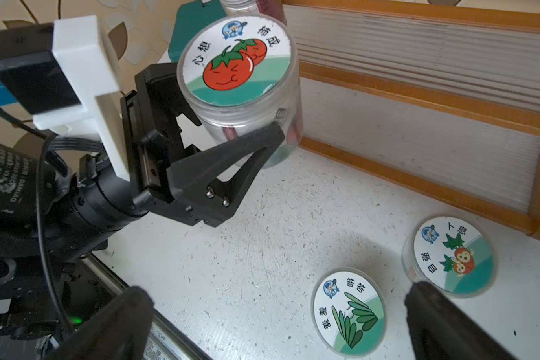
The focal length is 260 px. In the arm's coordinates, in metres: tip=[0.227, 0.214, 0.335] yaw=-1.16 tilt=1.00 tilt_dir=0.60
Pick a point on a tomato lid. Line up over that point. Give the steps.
Tomato lid: at (237, 56)
Spot straight below the gripper: (334, 308)
Offset right in the image: about -0.033 m
Offset up in the image: about 0.141 m
Image right, in the arm's axes = (cos(yaw), sin(yaw)) = (cos(-1.16), sin(-1.16)) = (0.399, -0.917)
Image up, in the arm's axes = (-sin(yaw), cos(yaw)) = (0.917, 0.399)
Move = offset right * image right + offset up * image up = -0.033 * (0.399, -0.917) + 0.141 * (0.917, 0.399) = (0.116, 0.087) m
Target = tip + move = (0.227, 0.214) + (0.116, 0.087) = (0.343, 0.301) m
Length of the move = sqrt(0.116^2 + 0.087^2) = 0.145 m
Lined up already (within 0.02 m)? 0.145 >= 0.02, so no
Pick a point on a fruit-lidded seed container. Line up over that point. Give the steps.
Fruit-lidded seed container: at (239, 85)
Spot straight below the gripper: (334, 308)
Offset right in the image: about -0.028 m
Offset up in the image: about 0.115 m
Image right, in the arm's axes = (cos(yaw), sin(yaw)) = (cos(-1.16), sin(-1.16)) = (0.399, -0.917)
Image up, in the arm's axes = (-sin(yaw), cos(yaw)) = (0.917, 0.399)
Move = offset right * image right + offset up * image up = -0.028 * (0.399, -0.917) + 0.115 * (0.917, 0.399) = (0.094, 0.072) m
Target = tip + move = (0.227, 0.214) + (0.094, 0.072) = (0.321, 0.286) m
Length of the move = sqrt(0.094^2 + 0.072^2) = 0.118 m
Lined up already (within 0.02 m)? 0.118 >= 0.02, so no
